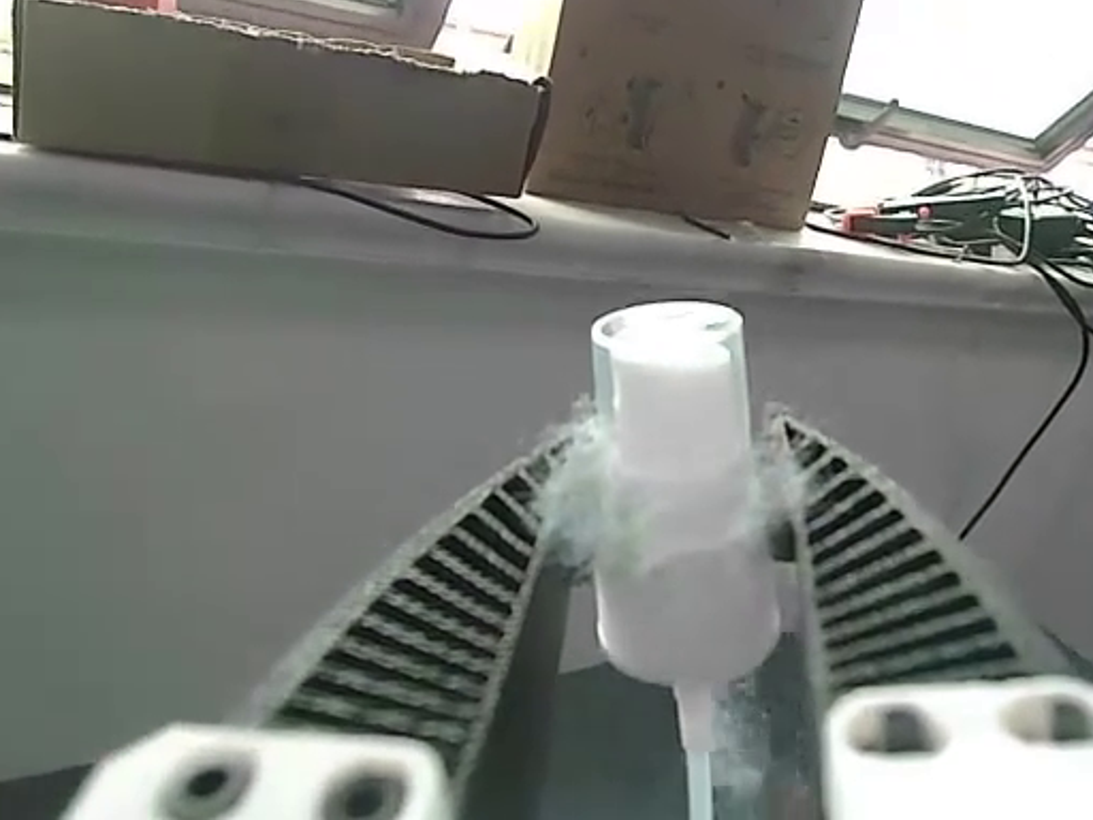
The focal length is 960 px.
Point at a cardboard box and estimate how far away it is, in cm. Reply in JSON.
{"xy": [690, 35], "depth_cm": 53.1}
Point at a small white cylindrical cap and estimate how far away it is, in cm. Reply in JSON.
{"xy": [690, 607], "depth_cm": 11.9}
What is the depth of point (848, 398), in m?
0.619
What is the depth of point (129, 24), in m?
0.342
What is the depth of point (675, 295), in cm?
52.1
